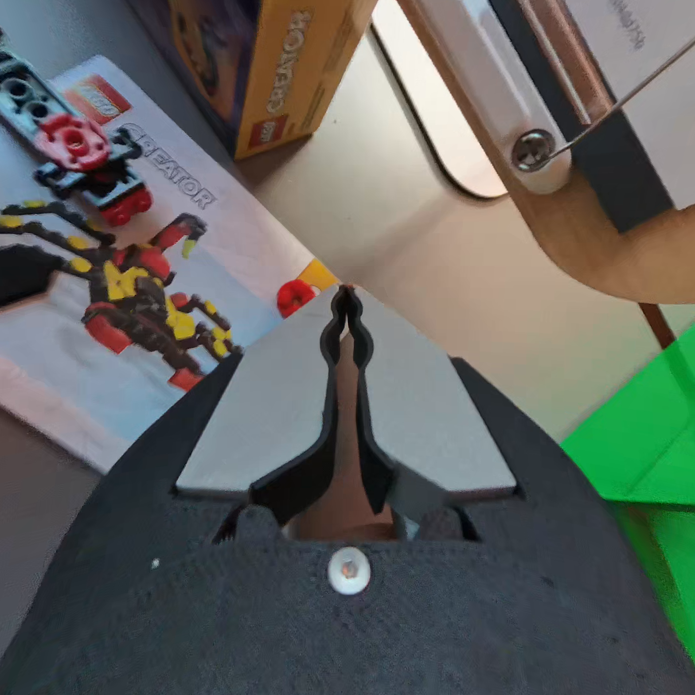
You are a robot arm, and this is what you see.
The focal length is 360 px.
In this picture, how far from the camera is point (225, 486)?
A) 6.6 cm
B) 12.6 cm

A) 6.6 cm

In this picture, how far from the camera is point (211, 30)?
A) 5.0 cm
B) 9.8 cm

B) 9.8 cm

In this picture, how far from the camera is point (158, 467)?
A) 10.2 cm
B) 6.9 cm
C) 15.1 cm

B) 6.9 cm

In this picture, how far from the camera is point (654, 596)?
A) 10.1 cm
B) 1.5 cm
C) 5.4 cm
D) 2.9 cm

C) 5.4 cm

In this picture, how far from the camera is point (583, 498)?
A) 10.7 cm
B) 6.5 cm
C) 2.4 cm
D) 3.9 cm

B) 6.5 cm

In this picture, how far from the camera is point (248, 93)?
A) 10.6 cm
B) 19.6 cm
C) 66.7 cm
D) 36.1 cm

A) 10.6 cm

